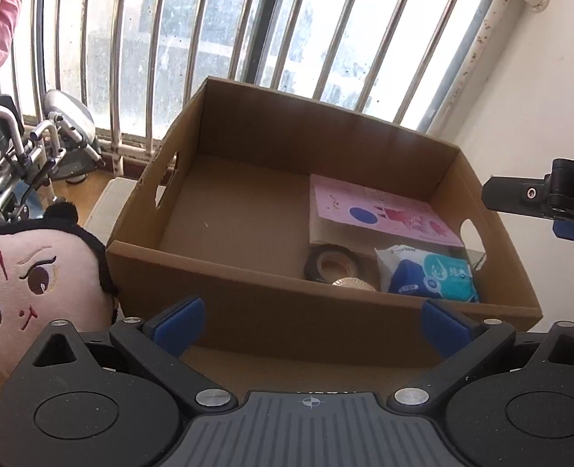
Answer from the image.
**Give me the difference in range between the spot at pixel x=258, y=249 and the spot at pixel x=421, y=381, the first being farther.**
315 mm

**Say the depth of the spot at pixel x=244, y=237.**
384 mm

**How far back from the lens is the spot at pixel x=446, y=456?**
42 mm

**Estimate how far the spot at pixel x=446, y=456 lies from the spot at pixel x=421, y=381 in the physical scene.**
23 mm

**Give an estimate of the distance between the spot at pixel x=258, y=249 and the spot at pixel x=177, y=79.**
739 mm

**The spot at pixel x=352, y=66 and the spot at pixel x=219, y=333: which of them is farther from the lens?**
the spot at pixel x=352, y=66

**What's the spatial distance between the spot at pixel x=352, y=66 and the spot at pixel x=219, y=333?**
834 mm

